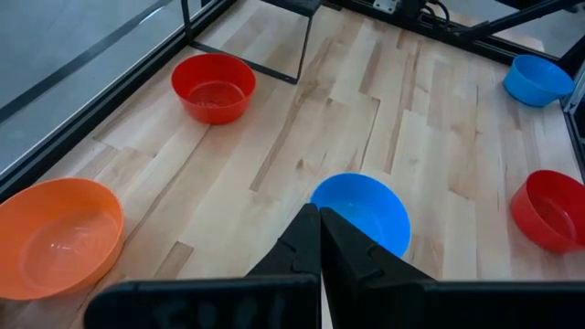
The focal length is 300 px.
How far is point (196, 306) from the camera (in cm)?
3.6
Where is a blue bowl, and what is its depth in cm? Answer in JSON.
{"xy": [350, 192], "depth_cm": 37.8}
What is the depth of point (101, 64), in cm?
160.8
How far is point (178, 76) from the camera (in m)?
0.42
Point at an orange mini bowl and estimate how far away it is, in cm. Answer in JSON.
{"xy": [61, 217], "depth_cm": 31.9}
